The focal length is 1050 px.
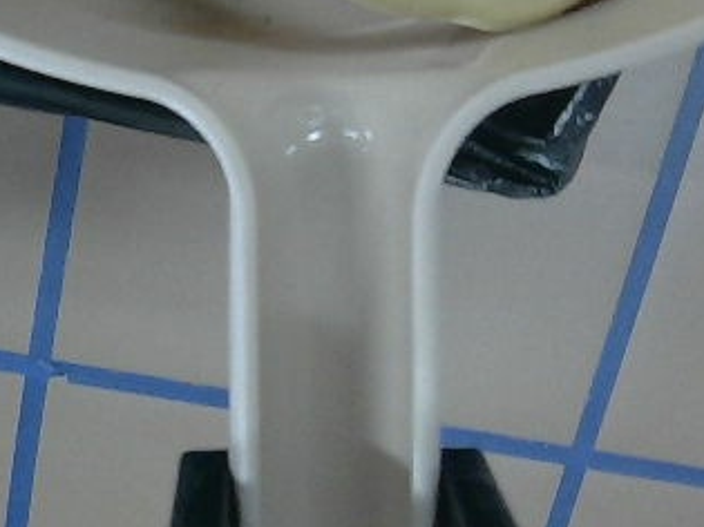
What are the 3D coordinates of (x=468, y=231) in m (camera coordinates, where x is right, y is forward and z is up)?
(0.046, 0.423, 0.013)

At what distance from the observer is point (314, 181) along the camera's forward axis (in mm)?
159

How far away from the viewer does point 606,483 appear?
46.2 centimetres

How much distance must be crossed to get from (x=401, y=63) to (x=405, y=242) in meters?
0.039

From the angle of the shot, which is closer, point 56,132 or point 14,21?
point 14,21

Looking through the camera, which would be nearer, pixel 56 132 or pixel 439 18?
pixel 439 18

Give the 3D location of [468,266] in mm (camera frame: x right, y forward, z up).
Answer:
(46, 427, -1)

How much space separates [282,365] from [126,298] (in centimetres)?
27.5

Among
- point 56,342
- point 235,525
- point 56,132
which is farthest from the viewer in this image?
point 56,342

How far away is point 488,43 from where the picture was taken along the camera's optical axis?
188 millimetres

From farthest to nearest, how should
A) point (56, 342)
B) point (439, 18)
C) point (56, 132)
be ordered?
point (56, 342) > point (56, 132) > point (439, 18)

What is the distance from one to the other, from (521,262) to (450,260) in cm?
2.9

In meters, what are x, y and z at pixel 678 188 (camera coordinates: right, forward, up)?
(0.129, 0.427, 0.030)

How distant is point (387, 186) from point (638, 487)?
0.346 meters

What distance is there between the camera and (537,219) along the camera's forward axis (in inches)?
16.73

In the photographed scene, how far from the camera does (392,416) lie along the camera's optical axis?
0.510ft

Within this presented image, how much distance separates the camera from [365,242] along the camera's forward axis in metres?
0.158

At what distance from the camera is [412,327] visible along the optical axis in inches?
6.10

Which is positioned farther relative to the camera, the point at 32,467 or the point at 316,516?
the point at 32,467

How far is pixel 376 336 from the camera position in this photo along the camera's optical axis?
157 mm

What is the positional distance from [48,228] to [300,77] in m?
0.270

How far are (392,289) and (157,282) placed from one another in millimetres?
274

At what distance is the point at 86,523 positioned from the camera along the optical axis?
446 millimetres
